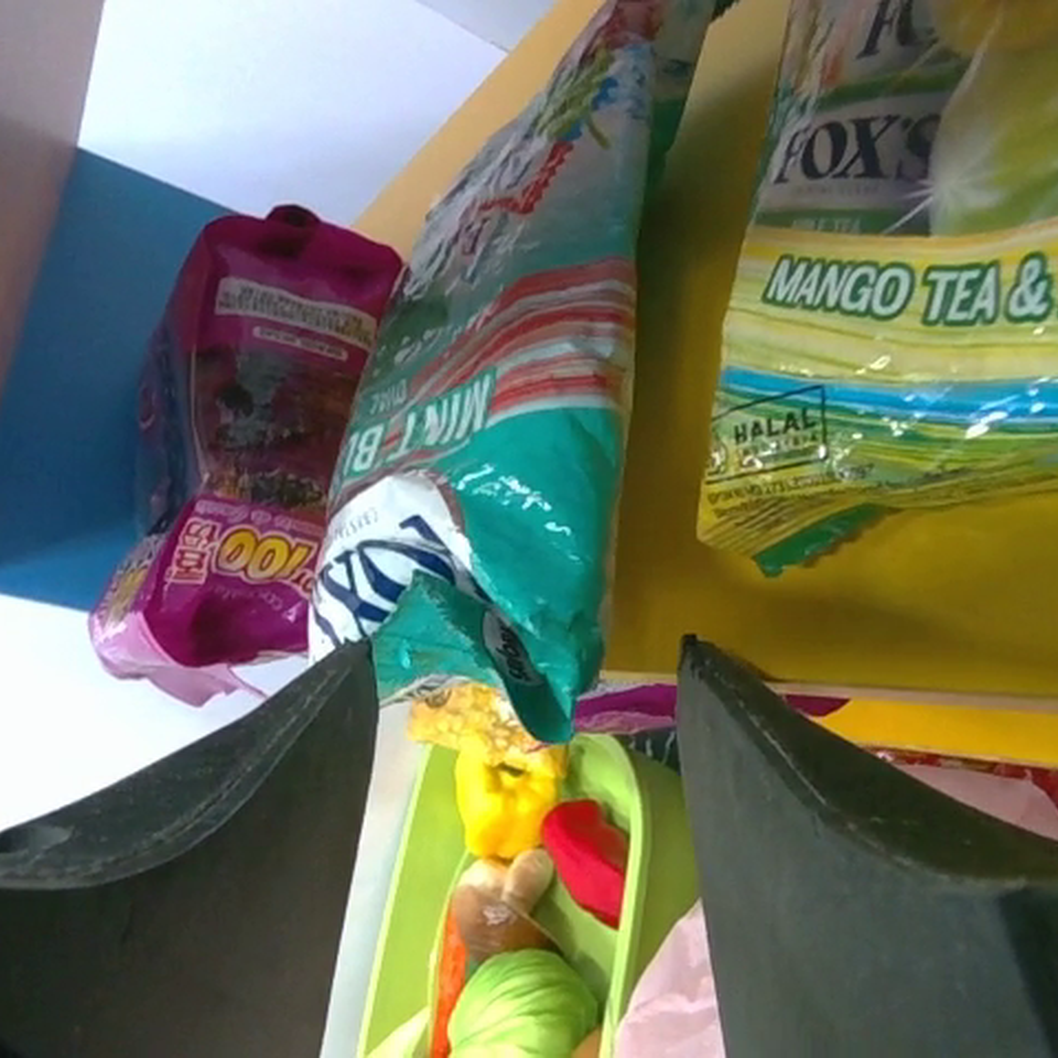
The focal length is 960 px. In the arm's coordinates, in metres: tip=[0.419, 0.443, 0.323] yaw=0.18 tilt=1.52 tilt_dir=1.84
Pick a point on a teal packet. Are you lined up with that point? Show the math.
Teal packet: pixel (503, 441)
Spot straight below the gripper: (525, 660)
Offset right in the image ≈ 0.021 m (measured in the arm's xy plane; from this camera angle, the point appears left of the landing spot)
Offset up in the image ≈ 0.023 m
Image right, in the arm's axes = (cos(yaw), sin(yaw)) = (cos(0.18), sin(0.18)) = (0.984, 0.179)
Image up, in the arm's axes = (-sin(yaw), cos(yaw)) = (-0.179, 0.984)
Move = offset right × image right + offset up × image up = 0.021 × (0.984, 0.179) + 0.023 × (-0.179, 0.984) = (0.017, 0.026) m
Target = tip + move = (0.419, 0.443) + (0.017, 0.026) = (0.436, 0.469) m
Distance to move = √(0.017² + 0.026²) = 0.031 m
Lined up (within 0.02 m)? 0.031 ≥ 0.02, so no
